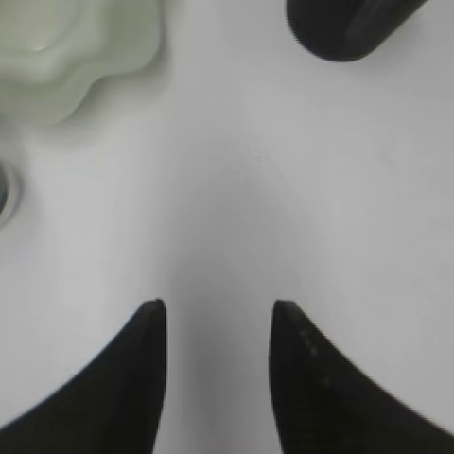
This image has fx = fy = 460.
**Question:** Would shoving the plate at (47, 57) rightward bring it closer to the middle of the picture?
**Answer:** yes

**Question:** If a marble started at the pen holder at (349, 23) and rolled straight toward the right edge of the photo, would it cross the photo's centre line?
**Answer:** no

